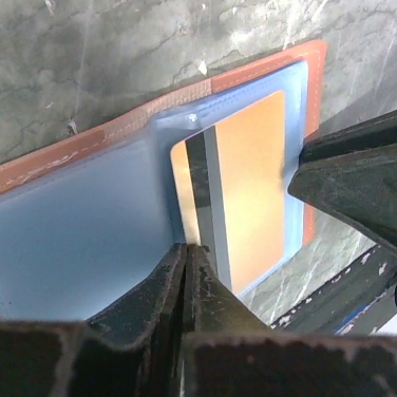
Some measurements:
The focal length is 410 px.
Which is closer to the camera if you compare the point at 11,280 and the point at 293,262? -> Looks like the point at 11,280.
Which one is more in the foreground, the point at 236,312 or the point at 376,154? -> The point at 236,312 is nearer the lens.
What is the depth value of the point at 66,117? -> Roughly 11.7 centimetres from the viewpoint.
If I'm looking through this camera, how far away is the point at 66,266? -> Roughly 13.0 centimetres.
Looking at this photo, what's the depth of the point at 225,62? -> Around 14.2 centimetres.
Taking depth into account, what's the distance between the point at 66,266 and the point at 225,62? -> Somewhere around 8.6 centimetres.
